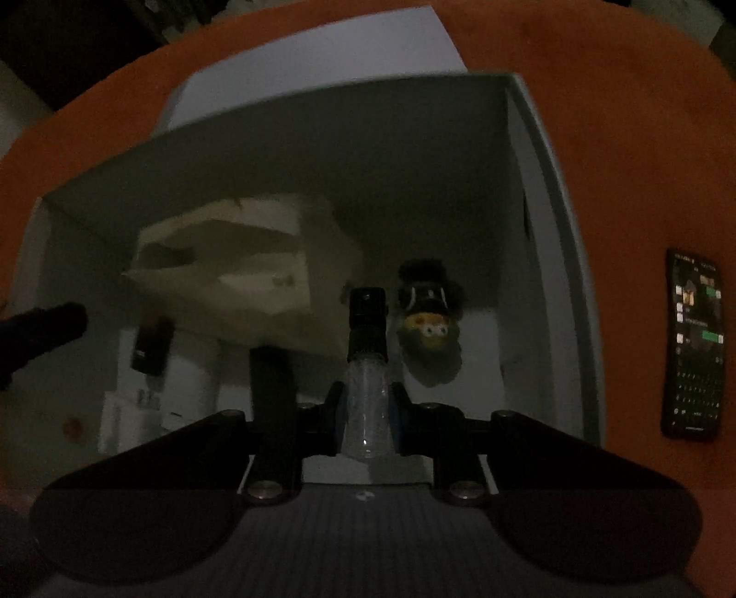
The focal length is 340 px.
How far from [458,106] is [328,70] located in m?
0.234

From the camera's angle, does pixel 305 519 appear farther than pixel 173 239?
No

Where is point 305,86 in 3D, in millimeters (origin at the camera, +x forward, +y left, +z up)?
(305, 61, 232)

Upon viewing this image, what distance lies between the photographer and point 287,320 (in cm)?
17.8

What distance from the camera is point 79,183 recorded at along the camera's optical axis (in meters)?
0.176

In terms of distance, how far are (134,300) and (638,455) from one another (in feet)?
1.474

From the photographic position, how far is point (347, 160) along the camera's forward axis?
0.626 ft

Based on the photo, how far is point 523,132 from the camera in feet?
0.420

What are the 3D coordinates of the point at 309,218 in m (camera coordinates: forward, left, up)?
(0.186, 0.030, 0.049)

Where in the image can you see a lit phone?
[694,345]

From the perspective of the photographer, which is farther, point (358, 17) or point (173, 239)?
point (358, 17)

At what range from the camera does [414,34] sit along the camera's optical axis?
29.7 centimetres

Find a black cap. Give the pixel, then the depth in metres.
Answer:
(368, 342), 0.135 metres

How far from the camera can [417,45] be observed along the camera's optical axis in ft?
0.946

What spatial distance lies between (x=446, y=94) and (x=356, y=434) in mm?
160

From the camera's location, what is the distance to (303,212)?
0.184m

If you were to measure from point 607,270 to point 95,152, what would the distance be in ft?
2.185

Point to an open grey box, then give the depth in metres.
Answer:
(529, 152), 0.126 metres

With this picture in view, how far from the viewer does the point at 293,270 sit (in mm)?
176

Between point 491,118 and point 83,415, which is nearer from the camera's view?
point 491,118

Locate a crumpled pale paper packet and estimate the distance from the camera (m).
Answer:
[229,267], 0.179 m
